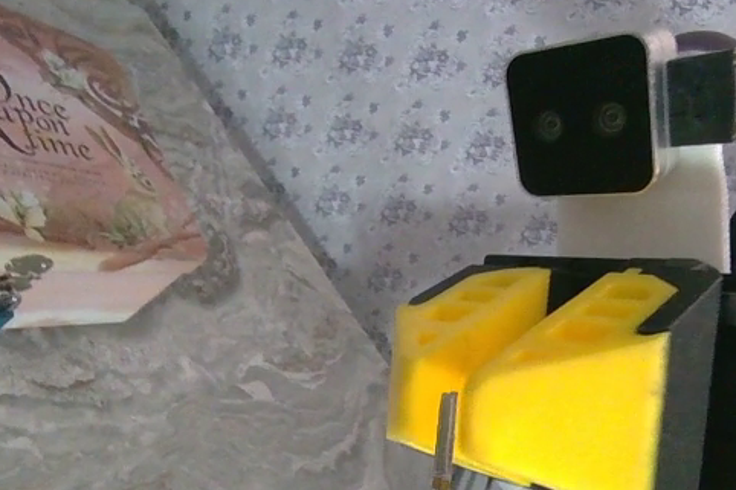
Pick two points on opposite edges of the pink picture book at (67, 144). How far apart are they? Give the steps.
Real span ≈ 19.3 cm
Opposite edges: (67, 34), (67, 324)
Span in the image = 324 - 34 = 290 px
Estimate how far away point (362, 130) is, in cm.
72.6
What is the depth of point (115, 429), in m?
0.372
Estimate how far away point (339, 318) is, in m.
0.683
